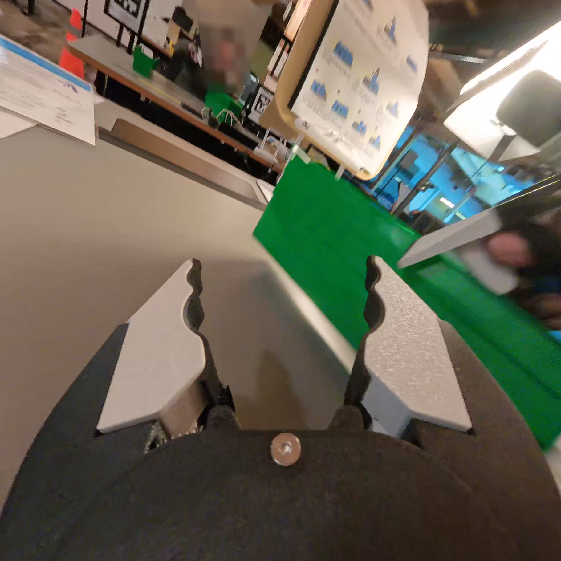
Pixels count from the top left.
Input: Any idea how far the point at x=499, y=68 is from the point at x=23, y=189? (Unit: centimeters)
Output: 87.9 cm
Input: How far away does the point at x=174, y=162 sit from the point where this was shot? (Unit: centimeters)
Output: 41.4 cm
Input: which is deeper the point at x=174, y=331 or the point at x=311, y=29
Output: The point at x=311, y=29
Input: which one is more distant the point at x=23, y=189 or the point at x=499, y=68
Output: The point at x=499, y=68
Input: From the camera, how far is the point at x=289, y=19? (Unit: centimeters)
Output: 441.2 cm
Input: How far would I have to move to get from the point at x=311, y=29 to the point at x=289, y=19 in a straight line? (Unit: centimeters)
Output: 573.8 cm
